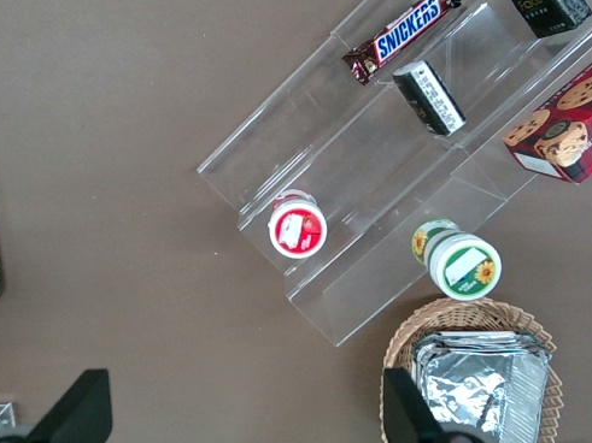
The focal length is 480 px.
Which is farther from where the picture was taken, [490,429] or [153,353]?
[153,353]

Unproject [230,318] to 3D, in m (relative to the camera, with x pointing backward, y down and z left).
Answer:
(-0.643, 0.130, 0.088)

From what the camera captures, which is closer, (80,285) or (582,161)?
(582,161)

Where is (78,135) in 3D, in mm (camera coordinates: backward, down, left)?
(-573, -105, 264)

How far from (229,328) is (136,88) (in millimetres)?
331

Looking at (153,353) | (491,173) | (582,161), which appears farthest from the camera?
(153,353)

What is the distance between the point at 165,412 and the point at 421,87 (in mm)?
553

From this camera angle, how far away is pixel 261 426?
2.265 ft

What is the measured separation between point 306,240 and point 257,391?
1.155ft

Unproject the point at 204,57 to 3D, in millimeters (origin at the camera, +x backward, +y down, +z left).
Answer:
(-555, -194, 108)

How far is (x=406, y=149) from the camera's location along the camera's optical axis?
1.956 ft

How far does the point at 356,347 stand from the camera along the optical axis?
0.67 metres

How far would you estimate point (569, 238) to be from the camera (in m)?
0.64

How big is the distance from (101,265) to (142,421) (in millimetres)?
238

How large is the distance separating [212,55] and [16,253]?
359 millimetres

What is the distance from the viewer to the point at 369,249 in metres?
0.54

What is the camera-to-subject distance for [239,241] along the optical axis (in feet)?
2.03

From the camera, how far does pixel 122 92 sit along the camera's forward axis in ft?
1.84

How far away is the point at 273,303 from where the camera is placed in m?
0.64

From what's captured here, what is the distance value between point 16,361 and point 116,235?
9.32 inches

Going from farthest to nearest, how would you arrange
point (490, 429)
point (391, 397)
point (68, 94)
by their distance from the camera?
point (490, 429) → point (68, 94) → point (391, 397)

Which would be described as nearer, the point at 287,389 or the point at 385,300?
the point at 385,300

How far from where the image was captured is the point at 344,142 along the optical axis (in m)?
0.59
